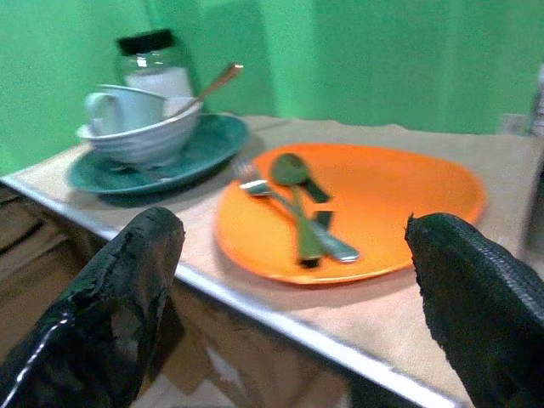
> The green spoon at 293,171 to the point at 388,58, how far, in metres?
0.177 m
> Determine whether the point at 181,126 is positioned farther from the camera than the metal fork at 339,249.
yes
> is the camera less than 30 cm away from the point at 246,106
no
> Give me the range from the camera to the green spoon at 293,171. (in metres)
0.348 m
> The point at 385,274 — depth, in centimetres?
21.7 cm
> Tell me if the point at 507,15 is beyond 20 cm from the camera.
yes
